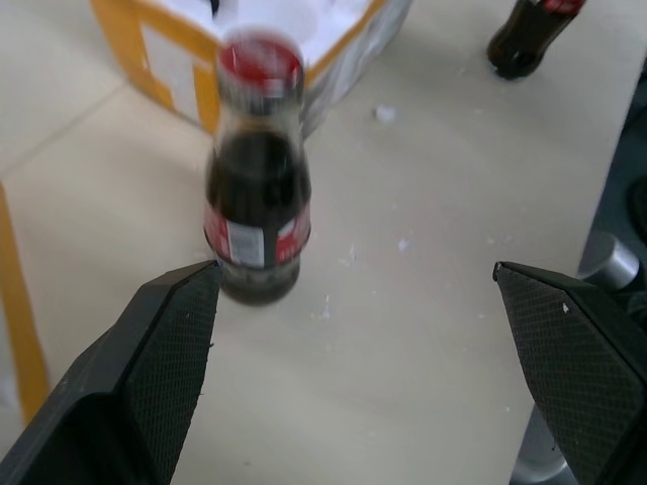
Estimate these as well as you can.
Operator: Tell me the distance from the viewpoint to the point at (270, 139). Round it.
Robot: 6 inches, roughly.
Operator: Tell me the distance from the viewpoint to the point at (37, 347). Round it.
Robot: 9 inches, roughly.
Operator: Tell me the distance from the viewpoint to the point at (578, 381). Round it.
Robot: 3 inches, roughly.
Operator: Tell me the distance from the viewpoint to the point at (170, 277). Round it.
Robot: 3 inches, roughly.
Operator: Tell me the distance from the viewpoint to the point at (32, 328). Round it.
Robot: 9 inches, roughly.
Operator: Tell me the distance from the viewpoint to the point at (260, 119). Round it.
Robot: 6 inches, roughly.
